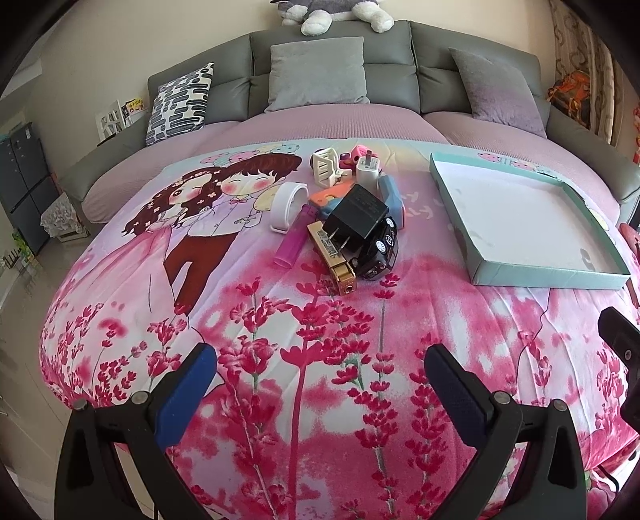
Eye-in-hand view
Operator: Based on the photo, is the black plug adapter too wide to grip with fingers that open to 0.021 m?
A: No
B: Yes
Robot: B
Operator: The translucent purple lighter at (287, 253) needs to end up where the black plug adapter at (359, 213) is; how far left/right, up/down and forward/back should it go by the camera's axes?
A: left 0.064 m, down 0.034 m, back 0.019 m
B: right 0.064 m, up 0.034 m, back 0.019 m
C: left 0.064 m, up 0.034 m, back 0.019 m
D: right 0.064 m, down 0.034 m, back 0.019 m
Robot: B
